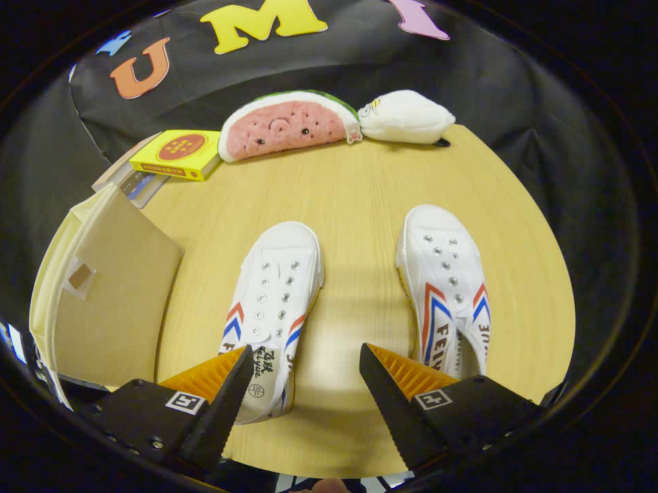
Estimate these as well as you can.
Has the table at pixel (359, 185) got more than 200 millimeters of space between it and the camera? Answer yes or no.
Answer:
Yes
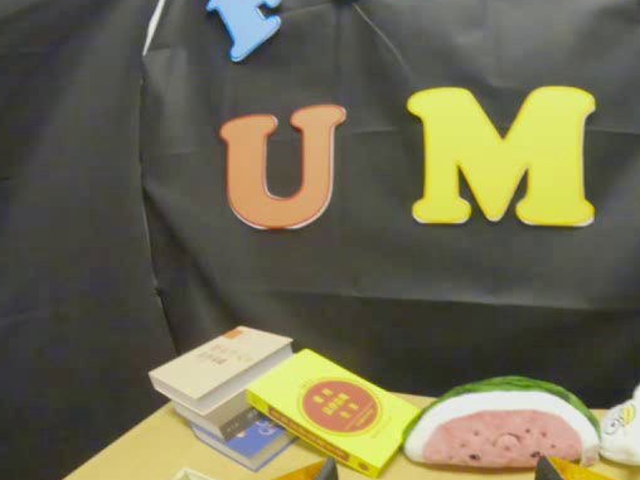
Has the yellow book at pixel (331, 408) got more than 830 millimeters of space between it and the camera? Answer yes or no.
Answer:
No
